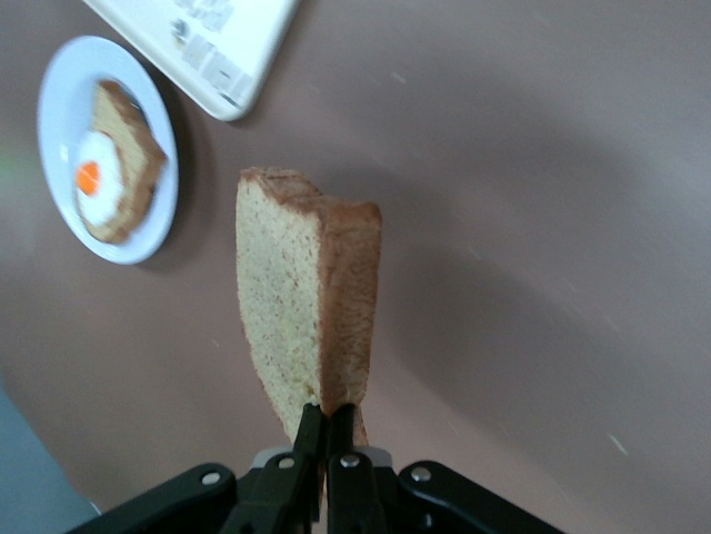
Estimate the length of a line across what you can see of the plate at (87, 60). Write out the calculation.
Real size ~ 22.5 cm
Edge pixels: (80, 37), (136, 262)
Apparent size = sqrt((136 - 80)**2 + (262 - 37)**2) = 232 px
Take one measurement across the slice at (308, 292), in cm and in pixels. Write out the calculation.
Real size ~ 8.4 cm
Edge pixels: (308, 181), (308, 402)
Apparent size = 402 - 181 = 221 px
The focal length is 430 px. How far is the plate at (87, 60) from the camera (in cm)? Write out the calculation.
Distance = focal length * real size / apparent size = 430 * 22.5 / 232 = 41.7 cm
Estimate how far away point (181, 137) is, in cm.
41.8
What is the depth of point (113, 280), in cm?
53.0
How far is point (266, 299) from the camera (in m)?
0.186
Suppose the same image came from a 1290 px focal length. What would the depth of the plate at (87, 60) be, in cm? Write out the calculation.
Distance = focal length * real size / apparent size = 1290 * 22.5 / 232 = 125.1 cm
